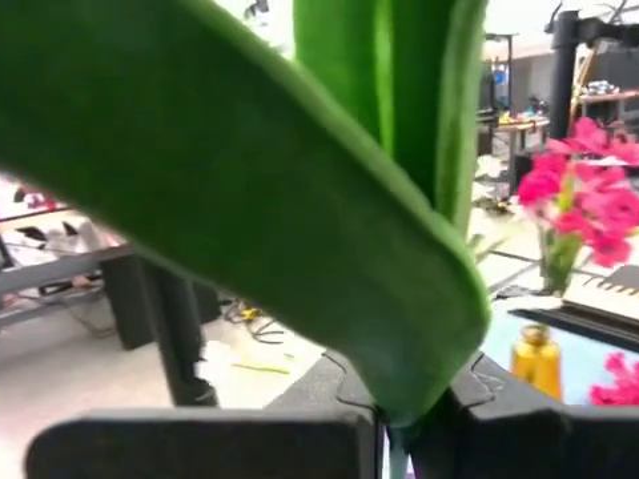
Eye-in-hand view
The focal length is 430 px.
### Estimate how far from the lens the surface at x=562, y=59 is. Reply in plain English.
From the lens, the surface at x=562, y=59 is about 0.9 meters away.

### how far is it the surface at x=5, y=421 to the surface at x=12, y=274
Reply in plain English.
A straight line from the surface at x=5, y=421 to the surface at x=12, y=274 would be 0.8 meters long.

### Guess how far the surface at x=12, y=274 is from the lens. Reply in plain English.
Seen from the camera, the surface at x=12, y=274 lies at a depth of 2.6 meters.

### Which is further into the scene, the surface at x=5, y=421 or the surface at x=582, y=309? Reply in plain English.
Comparing the surface at x=5, y=421 with the surface at x=582, y=309, the object at greater depth is the surface at x=5, y=421.

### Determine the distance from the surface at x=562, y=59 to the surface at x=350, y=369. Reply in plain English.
Measured point to point, the surface at x=562, y=59 and the surface at x=350, y=369 are 1.1 meters apart.

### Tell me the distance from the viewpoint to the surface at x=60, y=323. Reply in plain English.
Seen from the camera, the surface at x=60, y=323 lies at a depth of 3.2 meters.

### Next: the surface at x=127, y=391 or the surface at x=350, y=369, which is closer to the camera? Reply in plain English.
In this photo, of the surface at x=127, y=391 and the surface at x=350, y=369, the one closer to the camera is the surface at x=350, y=369.

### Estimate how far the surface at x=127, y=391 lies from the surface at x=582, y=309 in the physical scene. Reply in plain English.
A straight line from the surface at x=582, y=309 to the surface at x=127, y=391 would be 2.2 meters long.

